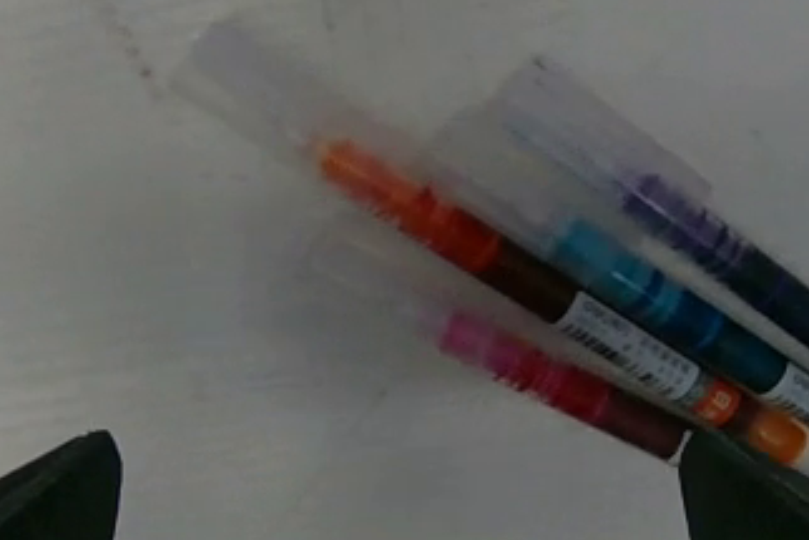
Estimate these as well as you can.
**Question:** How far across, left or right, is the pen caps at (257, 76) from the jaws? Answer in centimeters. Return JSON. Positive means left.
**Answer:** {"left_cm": 2.6}

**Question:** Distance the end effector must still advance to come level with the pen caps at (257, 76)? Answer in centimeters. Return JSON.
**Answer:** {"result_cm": 6.4}

